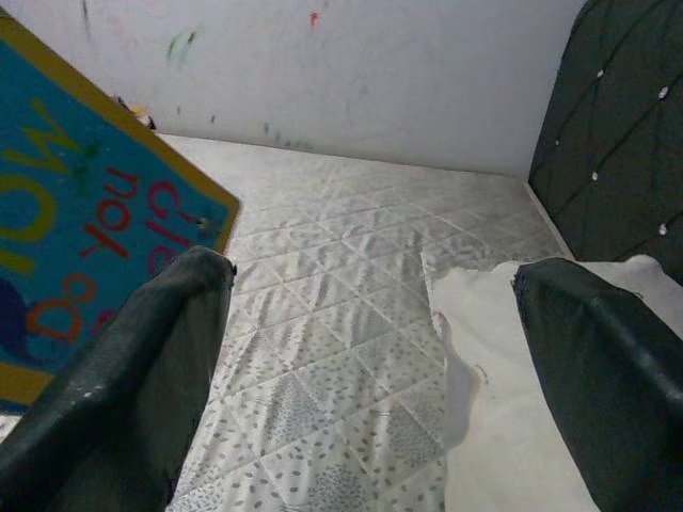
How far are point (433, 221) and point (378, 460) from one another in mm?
657

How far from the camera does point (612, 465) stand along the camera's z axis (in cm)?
6.9

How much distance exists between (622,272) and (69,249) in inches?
24.39

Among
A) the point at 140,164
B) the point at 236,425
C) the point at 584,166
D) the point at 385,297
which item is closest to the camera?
the point at 140,164

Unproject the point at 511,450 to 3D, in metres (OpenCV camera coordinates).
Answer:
(0.152, 0.177, 0.386)

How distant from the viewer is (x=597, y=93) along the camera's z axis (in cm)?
93.4

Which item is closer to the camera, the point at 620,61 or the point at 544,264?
the point at 544,264

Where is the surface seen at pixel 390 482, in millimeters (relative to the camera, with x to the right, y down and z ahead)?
(55, 258, 486)

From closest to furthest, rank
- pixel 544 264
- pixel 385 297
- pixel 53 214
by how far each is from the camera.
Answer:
pixel 544 264
pixel 53 214
pixel 385 297

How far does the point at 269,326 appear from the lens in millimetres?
684

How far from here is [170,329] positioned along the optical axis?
66 mm

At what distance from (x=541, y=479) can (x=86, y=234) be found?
0.379 m

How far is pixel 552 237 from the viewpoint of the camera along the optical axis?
101.8 centimetres

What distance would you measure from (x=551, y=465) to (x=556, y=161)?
94.1 centimetres

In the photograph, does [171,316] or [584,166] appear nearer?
[171,316]

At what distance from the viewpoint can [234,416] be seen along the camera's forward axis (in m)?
0.538

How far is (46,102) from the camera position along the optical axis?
21.7cm

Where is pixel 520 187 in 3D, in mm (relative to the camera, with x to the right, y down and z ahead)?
(526, -188, 1273)

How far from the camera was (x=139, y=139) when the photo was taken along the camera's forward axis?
0.264 metres

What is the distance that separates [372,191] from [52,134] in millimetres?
997

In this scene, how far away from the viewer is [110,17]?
1373 mm

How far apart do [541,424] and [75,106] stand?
428mm

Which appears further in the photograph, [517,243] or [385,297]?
[517,243]
